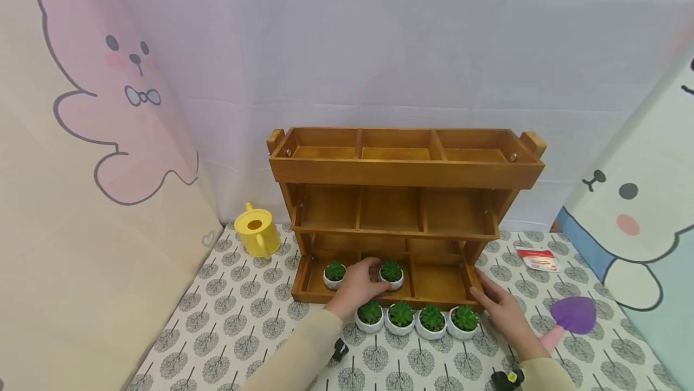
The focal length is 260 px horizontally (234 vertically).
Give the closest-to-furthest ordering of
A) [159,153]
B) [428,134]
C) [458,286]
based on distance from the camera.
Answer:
[428,134], [159,153], [458,286]

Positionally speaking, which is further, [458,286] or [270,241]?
[270,241]

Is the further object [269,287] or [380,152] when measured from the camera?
[269,287]

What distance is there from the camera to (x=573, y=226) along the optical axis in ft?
2.280

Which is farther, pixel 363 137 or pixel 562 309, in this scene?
pixel 562 309

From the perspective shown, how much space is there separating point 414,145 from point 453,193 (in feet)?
0.475

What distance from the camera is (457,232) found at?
501 millimetres

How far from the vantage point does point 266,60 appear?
529mm

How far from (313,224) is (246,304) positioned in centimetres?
27.7

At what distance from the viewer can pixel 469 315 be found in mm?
502

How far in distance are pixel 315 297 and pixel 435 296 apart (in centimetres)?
26.4

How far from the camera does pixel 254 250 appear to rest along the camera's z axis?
66.9 centimetres

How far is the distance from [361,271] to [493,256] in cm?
38.5

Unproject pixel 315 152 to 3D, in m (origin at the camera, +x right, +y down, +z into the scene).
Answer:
(-0.062, -0.091, 0.493)

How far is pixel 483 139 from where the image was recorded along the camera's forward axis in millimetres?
467

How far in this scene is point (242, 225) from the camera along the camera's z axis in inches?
25.54

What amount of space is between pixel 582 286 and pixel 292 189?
2.314 feet

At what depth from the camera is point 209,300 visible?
615mm

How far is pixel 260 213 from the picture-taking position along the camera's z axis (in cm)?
67.7

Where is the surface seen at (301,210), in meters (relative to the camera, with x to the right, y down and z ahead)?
(-0.100, 0.036, 0.557)

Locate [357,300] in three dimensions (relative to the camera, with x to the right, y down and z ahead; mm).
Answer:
(17, 217, 482)

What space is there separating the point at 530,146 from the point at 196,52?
657 millimetres

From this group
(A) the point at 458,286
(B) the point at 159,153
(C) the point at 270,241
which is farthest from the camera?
(C) the point at 270,241
